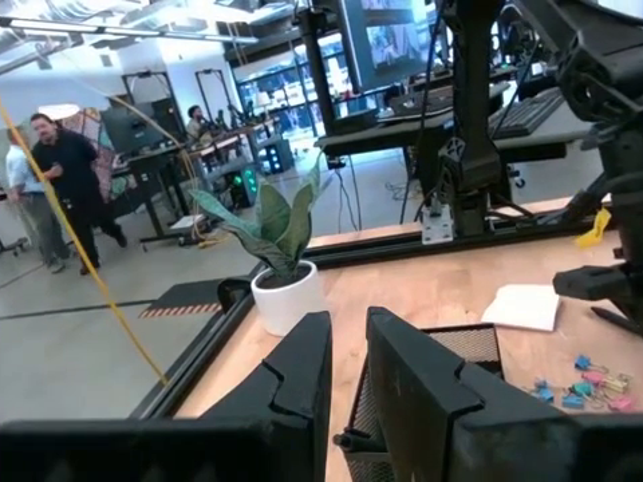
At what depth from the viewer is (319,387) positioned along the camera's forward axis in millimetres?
70

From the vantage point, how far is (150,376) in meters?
2.202

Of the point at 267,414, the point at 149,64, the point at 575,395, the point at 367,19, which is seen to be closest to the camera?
the point at 267,414

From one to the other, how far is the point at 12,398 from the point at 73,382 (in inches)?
14.27

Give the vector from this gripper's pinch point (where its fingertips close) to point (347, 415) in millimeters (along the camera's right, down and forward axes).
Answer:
(19, 152, 316)

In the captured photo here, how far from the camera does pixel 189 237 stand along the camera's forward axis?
4484 millimetres

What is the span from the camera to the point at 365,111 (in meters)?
1.367

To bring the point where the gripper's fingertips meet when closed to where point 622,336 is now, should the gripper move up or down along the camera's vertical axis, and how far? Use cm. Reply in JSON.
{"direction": "down", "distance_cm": 7.4}

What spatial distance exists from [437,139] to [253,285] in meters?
0.634

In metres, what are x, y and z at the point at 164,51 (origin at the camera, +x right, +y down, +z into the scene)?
(-1.966, -2.361, 5.333)

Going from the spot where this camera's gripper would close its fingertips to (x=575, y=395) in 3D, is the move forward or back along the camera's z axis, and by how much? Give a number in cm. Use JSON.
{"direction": "forward", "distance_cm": 26.6}

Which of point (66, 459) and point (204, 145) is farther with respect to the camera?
point (204, 145)

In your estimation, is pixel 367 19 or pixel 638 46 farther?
pixel 367 19

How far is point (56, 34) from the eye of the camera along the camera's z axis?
481.5 centimetres

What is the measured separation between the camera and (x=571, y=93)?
0.402 metres

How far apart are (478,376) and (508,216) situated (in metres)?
0.714

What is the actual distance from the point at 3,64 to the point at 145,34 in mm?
1642

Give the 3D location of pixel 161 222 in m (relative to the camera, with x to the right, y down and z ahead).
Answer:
(-1.815, -0.203, 4.843)

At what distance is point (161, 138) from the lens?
457.0 cm

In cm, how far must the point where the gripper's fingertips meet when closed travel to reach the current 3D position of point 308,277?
48.0

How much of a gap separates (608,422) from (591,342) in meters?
0.478

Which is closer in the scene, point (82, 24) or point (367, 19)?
point (367, 19)

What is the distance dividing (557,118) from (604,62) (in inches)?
32.51

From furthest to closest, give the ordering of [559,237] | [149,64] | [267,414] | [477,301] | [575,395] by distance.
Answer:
[149,64] → [559,237] → [477,301] → [575,395] → [267,414]

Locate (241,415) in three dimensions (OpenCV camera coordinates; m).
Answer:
(-0.011, 0.023, 0.057)

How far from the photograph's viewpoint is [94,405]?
2.085 meters

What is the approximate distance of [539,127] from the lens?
1.070m
